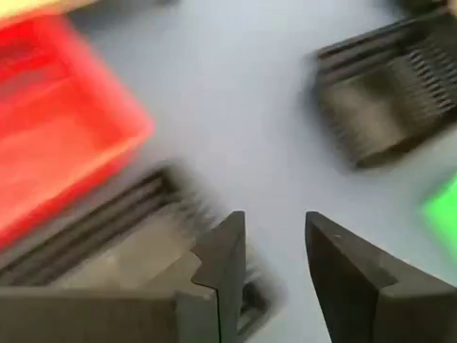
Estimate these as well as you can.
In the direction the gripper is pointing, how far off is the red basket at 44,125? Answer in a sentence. The fingertips would come level with the red basket at 44,125 after a forward move of 0.128 m.
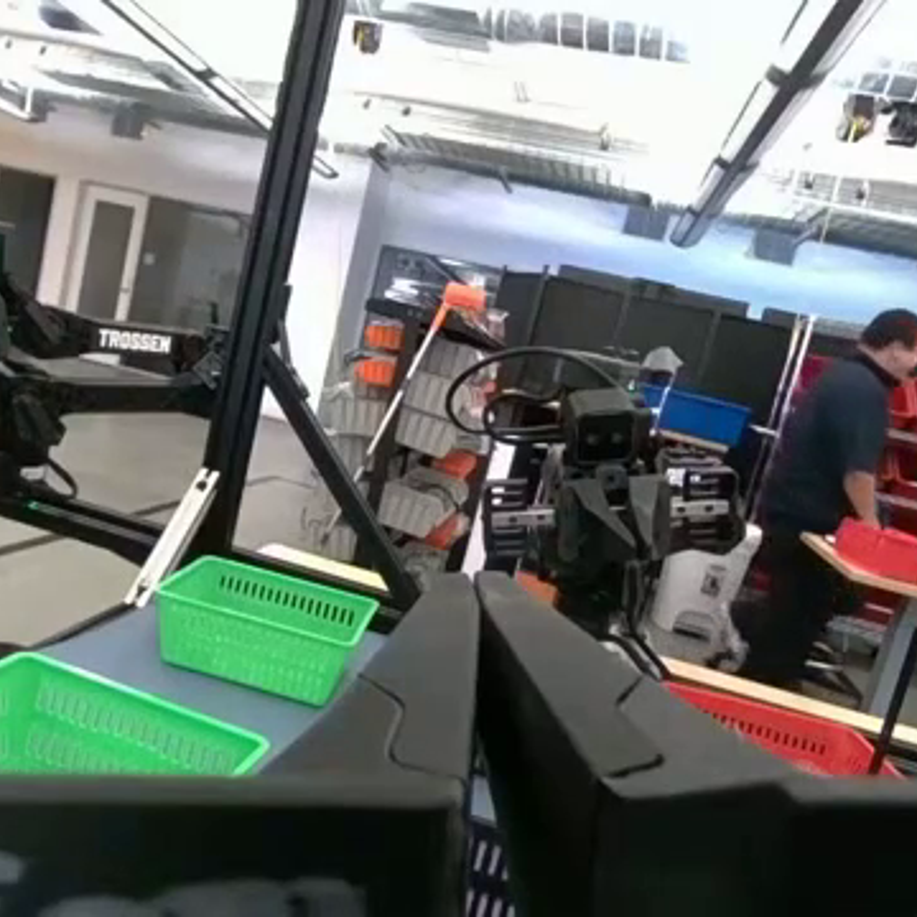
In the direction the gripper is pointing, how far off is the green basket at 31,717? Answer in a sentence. The fingertips would come level with the green basket at 31,717 after a forward move of 0.261 m.
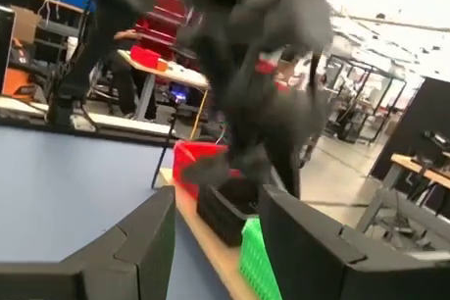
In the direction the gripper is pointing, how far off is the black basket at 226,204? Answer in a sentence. The fingertips would come level with the black basket at 226,204 after a forward move of 0.284 m.
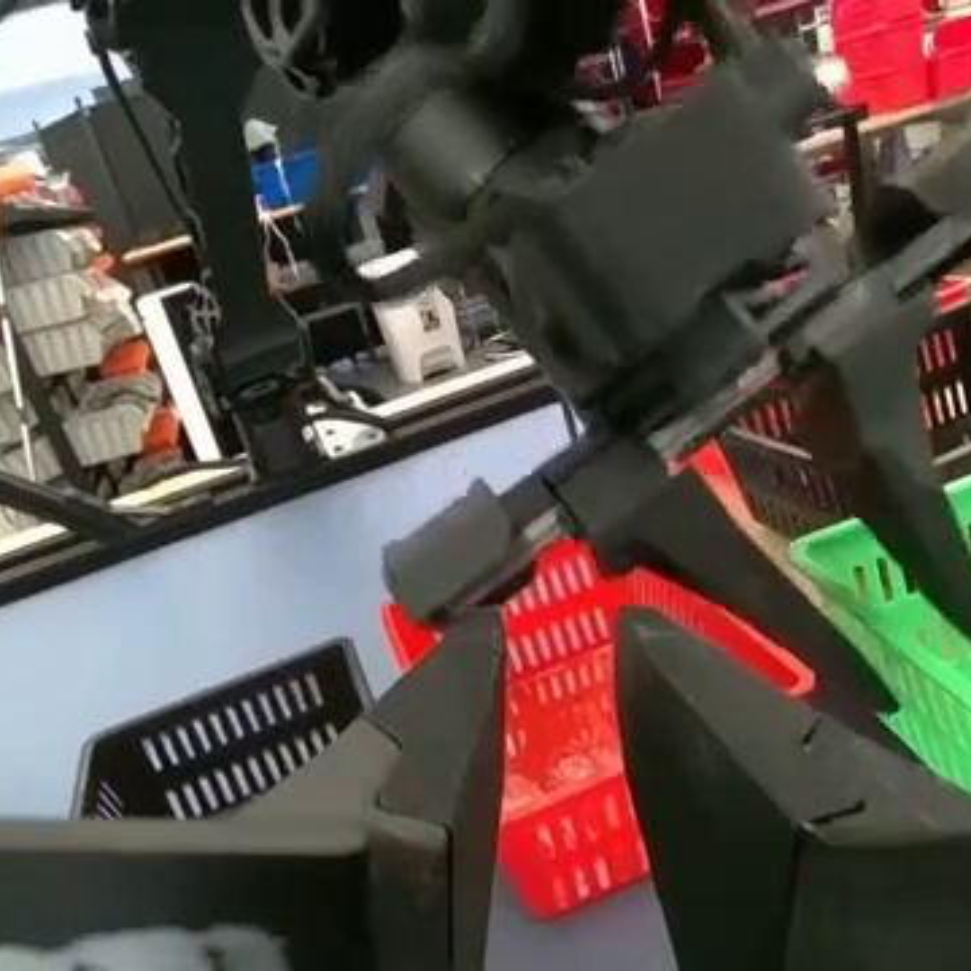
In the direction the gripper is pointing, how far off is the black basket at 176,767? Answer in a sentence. The fingertips would come level with the black basket at 176,767 after a forward move of 0.184 m.
